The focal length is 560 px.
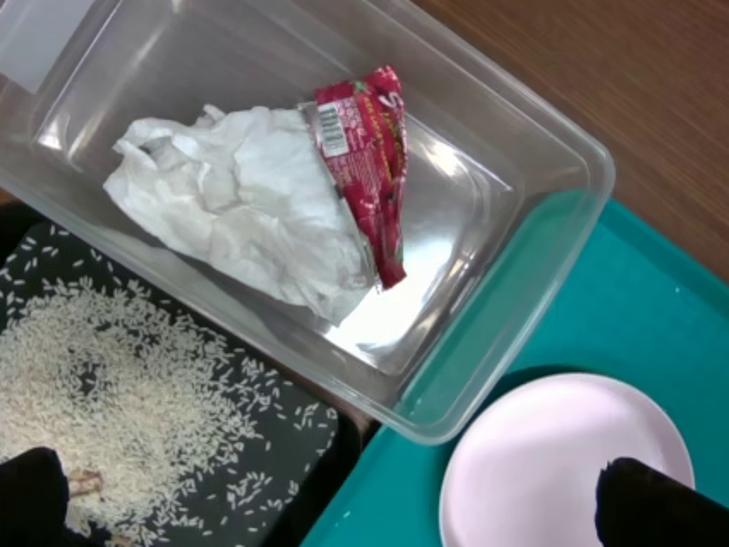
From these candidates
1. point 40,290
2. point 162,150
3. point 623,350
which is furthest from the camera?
point 623,350

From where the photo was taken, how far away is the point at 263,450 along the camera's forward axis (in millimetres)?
379

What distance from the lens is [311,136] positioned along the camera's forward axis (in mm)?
352

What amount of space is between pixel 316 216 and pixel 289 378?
113 millimetres

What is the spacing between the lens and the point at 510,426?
0.402 metres

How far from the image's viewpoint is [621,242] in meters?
0.413

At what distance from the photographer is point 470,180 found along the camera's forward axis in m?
0.394

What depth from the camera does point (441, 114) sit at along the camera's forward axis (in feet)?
1.246

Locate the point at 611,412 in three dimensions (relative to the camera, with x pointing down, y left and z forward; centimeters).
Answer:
(10.1, -17.9, 41.2)

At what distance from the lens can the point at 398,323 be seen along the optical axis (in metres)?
0.390

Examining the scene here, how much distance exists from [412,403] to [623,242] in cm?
19.4

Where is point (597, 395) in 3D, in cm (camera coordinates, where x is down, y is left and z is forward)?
(8.8, -16.7, 40.7)

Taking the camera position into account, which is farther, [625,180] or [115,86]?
[625,180]

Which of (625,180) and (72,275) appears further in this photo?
(625,180)

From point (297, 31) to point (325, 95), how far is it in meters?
0.057

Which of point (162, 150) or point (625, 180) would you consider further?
point (625, 180)

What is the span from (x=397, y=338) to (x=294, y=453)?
107 mm

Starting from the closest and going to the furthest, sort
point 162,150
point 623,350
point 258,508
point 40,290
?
point 162,150 → point 40,290 → point 258,508 → point 623,350

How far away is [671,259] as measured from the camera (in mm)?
411

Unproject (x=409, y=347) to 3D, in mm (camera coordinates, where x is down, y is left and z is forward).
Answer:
(52, -31, 392)

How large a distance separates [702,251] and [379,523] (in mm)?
312

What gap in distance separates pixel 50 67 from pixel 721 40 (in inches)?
18.34

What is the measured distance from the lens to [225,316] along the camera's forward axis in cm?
29.7
